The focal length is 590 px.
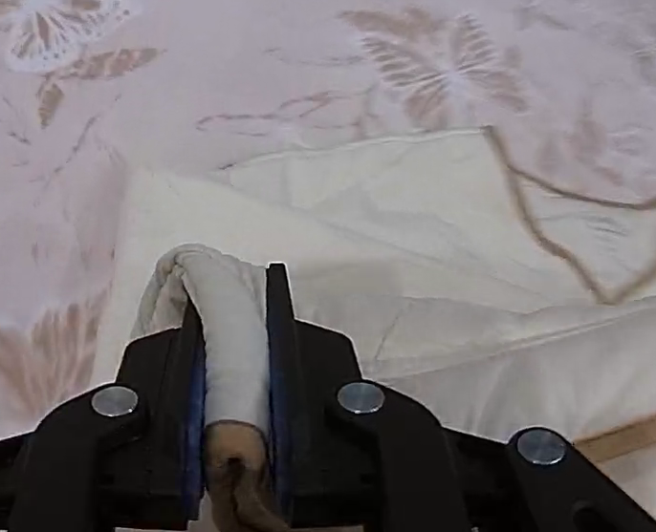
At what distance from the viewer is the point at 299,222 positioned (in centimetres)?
27.2

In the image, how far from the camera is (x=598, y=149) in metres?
0.401

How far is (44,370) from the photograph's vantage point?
21.9 cm

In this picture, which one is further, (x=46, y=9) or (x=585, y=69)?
(x=585, y=69)

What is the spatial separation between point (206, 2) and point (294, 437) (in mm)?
329

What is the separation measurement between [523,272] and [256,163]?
15.6 centimetres

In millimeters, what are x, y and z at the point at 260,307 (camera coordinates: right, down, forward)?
(-12, 8, 108)

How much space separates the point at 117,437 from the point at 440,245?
243mm

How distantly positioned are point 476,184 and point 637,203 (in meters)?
0.154

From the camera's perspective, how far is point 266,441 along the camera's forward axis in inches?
3.38

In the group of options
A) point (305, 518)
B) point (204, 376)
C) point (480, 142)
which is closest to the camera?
point (305, 518)

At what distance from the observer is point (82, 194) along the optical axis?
258 mm

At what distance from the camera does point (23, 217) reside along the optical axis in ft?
0.794

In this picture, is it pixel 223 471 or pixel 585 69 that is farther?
pixel 585 69

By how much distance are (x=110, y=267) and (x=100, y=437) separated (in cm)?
19.0

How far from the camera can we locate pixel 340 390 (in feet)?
0.280

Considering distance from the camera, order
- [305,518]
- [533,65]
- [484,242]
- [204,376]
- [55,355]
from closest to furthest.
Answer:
[305,518] → [204,376] → [55,355] → [484,242] → [533,65]

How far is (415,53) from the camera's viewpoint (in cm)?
38.1

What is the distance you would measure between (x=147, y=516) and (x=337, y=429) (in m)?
0.028

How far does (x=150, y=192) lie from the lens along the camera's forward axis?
265mm

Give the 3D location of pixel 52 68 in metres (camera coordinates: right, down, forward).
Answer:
(-0.148, -0.103, 0.279)

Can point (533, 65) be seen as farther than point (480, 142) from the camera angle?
Yes

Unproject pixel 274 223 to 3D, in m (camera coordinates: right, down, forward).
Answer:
(-0.024, -0.019, 0.269)
